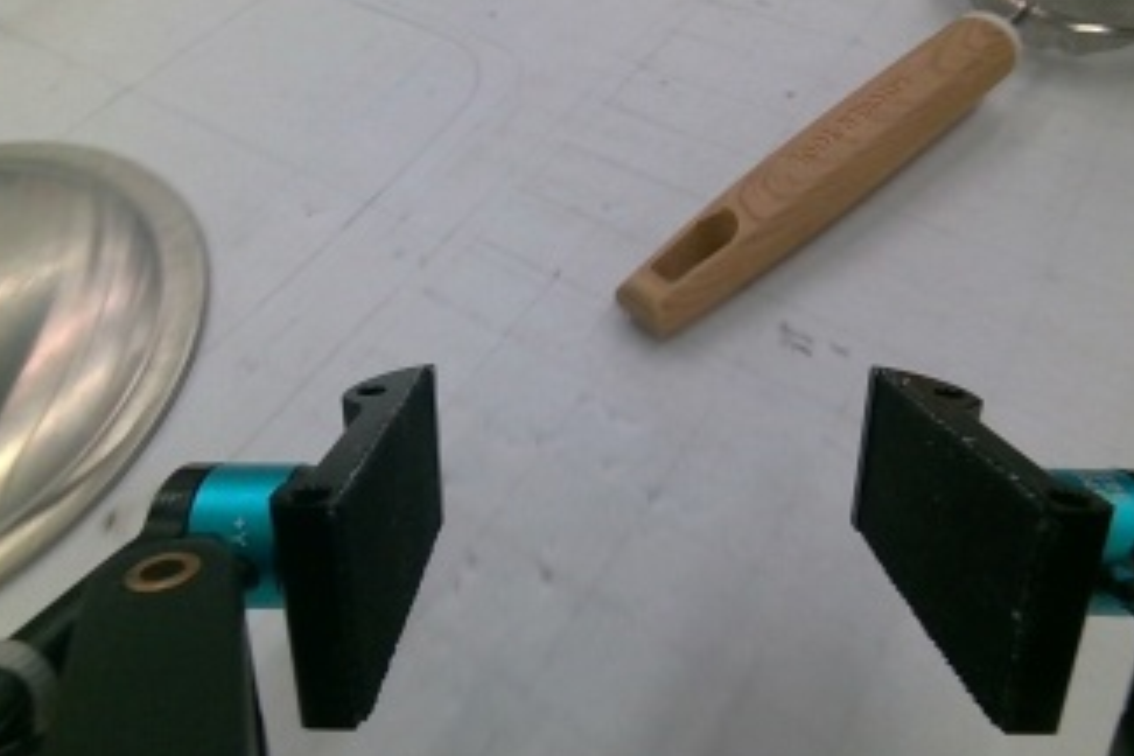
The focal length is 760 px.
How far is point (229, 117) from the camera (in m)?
0.222
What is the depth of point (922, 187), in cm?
18.8
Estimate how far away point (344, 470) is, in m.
0.076
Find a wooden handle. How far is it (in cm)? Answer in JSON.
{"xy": [841, 155], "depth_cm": 17.0}
